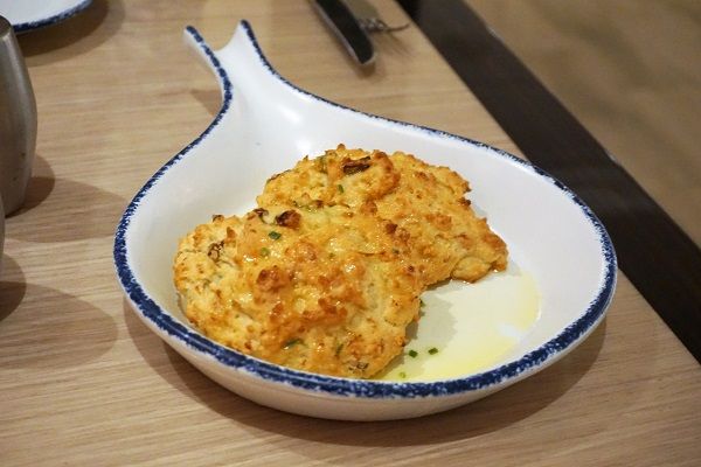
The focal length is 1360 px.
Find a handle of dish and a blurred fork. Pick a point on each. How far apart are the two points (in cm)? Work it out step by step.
Handle of dish: at (241, 68), depth ≈ 54.3 cm
Blurred fork: at (379, 25), depth ≈ 63.3 cm
Difference across the image ≈ 6.5 cm
Depth difference = 63.3 - 54.3 = 9.0 cm
Total distance = √(difference across the image² + depth difference²) = √(6.5² + 9.0²) = 11.1 cm
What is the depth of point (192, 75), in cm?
58.0
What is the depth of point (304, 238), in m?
0.416
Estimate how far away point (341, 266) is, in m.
0.409
